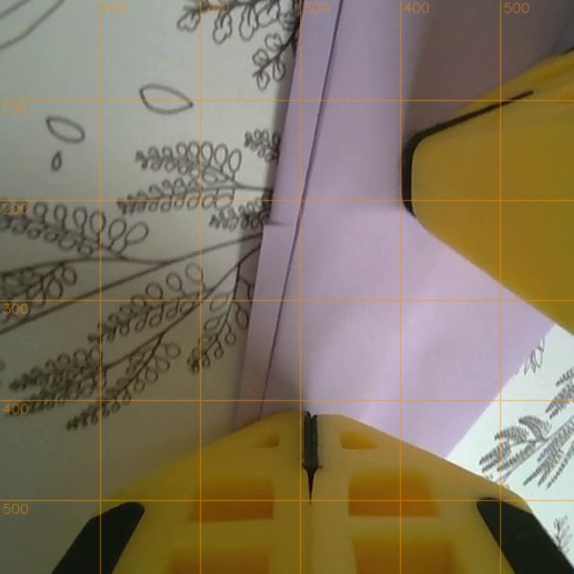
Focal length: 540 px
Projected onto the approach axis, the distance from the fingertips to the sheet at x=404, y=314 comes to two centimetres.
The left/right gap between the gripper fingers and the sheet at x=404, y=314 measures two centimetres right.
